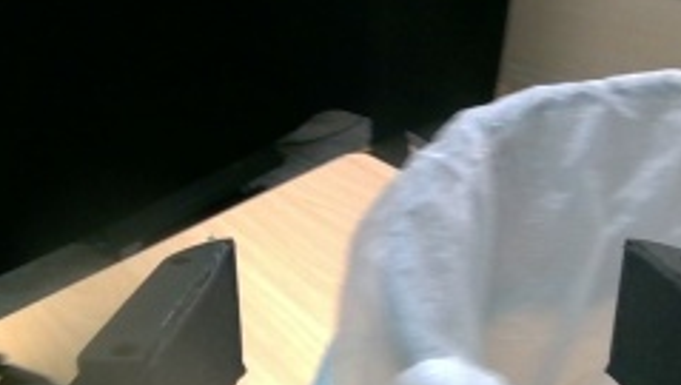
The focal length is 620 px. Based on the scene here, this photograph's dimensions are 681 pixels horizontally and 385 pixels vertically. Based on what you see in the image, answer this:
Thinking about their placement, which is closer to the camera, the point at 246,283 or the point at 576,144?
the point at 576,144

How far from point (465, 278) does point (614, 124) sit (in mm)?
109

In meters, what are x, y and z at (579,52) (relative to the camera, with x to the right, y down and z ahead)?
(0.734, -0.426, 1.894)

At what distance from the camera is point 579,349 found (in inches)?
10.73

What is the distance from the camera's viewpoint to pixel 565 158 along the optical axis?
248 mm

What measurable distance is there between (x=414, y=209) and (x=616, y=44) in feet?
6.003

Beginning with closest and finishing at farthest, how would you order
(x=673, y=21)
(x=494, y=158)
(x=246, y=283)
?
(x=494, y=158) < (x=246, y=283) < (x=673, y=21)

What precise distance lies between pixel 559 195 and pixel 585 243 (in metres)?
0.026

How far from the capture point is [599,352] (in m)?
0.275

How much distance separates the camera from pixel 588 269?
25.9cm

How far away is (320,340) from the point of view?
51.2 centimetres

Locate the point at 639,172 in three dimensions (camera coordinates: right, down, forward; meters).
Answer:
(0.126, -0.008, 0.256)

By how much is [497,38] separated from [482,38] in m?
0.036

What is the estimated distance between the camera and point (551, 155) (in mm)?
246

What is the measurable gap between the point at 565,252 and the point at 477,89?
141.6 centimetres

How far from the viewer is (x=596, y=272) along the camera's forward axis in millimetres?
260

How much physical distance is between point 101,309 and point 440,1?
123.0 cm

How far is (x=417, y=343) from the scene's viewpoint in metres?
0.148

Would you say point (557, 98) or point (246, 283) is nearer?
point (557, 98)

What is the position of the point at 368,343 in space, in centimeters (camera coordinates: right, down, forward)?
(0.8, 4.0, 16.0)

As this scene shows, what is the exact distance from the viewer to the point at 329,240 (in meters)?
0.630

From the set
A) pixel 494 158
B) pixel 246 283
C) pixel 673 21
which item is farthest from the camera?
pixel 673 21

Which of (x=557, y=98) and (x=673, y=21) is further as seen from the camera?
(x=673, y=21)
